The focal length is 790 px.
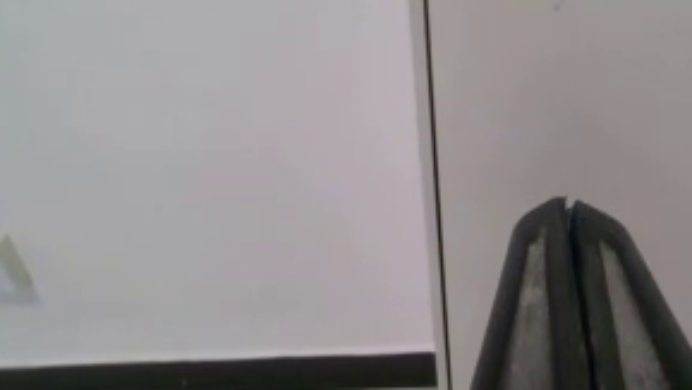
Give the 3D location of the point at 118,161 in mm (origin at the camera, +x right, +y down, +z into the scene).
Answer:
(-235, -33, 912)

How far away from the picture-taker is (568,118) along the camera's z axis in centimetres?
51.1

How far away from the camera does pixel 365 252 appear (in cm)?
96.3

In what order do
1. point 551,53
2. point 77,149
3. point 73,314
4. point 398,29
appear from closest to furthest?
1. point 551,53
2. point 398,29
3. point 77,149
4. point 73,314

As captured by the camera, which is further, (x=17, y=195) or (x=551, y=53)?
(x=17, y=195)

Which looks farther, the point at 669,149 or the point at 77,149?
the point at 77,149

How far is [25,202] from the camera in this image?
0.96m

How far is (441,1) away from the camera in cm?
46.7

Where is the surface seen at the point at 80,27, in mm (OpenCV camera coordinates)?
(-242, -155, 820)

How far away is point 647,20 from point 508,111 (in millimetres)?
103

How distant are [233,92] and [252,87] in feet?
0.07

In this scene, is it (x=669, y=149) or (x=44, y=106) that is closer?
(x=669, y=149)

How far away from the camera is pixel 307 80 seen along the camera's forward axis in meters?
0.82

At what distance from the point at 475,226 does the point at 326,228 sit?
39.0cm

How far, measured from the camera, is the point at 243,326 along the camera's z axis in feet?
3.47

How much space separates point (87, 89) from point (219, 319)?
0.34m

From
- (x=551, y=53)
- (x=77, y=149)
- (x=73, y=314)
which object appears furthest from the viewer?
(x=73, y=314)

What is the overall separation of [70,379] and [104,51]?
508mm

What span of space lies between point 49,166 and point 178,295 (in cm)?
21.5

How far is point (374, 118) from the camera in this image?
84.4 centimetres

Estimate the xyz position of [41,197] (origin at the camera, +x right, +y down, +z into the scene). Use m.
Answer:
(-0.326, 0.006, 0.954)

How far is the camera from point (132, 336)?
1085mm

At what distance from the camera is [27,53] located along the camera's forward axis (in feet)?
2.77
